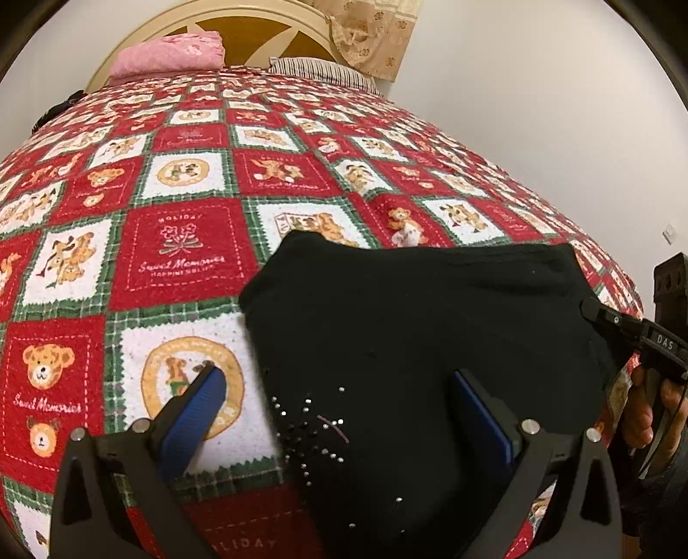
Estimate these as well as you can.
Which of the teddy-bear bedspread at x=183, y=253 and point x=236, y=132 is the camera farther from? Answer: point x=236, y=132
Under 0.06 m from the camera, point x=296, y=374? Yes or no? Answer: no
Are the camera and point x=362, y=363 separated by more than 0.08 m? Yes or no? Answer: yes
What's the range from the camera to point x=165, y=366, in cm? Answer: 9.4
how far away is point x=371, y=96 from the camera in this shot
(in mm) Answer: 1066
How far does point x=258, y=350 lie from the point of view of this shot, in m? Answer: 0.111
